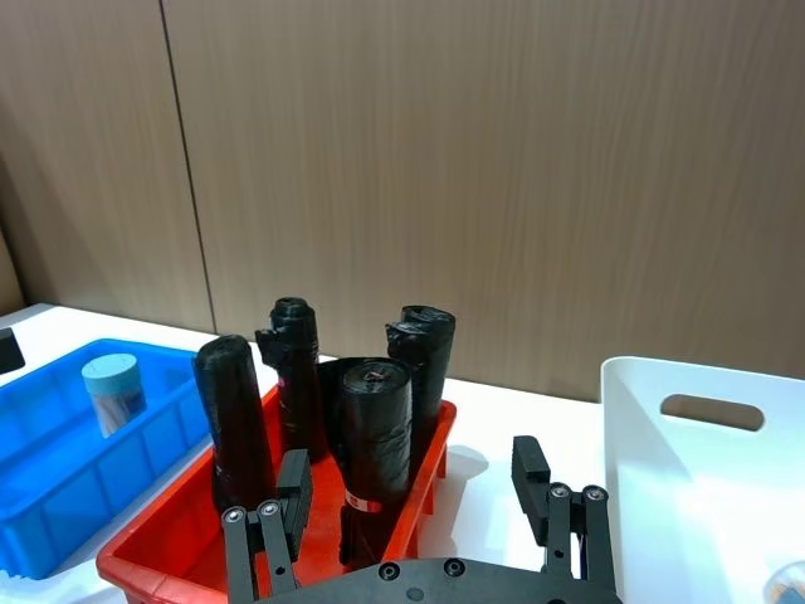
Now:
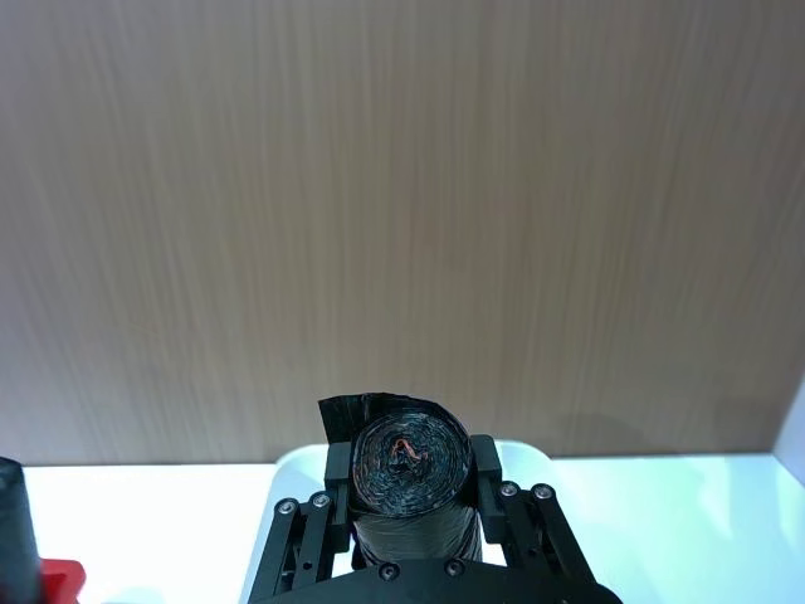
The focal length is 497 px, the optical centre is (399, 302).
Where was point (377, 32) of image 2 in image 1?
[741, 30]
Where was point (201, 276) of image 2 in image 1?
[541, 224]
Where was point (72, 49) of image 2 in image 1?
[495, 54]
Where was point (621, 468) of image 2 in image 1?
out of view
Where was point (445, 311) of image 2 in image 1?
[751, 275]
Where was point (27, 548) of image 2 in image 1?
[446, 368]
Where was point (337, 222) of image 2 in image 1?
[666, 187]
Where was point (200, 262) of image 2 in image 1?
[543, 213]
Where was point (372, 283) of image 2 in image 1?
[685, 243]
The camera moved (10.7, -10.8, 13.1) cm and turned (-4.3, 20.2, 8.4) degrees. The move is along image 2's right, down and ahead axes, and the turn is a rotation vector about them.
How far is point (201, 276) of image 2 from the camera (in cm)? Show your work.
Same point in image 1: (541, 224)
Lens distortion: small
Without the rotation = (541, 224) rotated by (4.3, -20.2, -8.4) degrees = (348, 181)
Disparity in x = 348 − 201 = 147 px
Pixels from centre = 348 − 399 = -51 px
Depth = (focal length × move right − pixels from centre × move ahead) / disparity = (497 × 10.7 − (-51) × 13.1) / 147 = (5317.9 − (-668.1)) / 147 = 5986 / 147 = 40.7 cm
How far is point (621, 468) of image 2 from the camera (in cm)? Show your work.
Same point in image 1: out of view, so can't triangulate
Depth by eye ≈ 49.0 cm
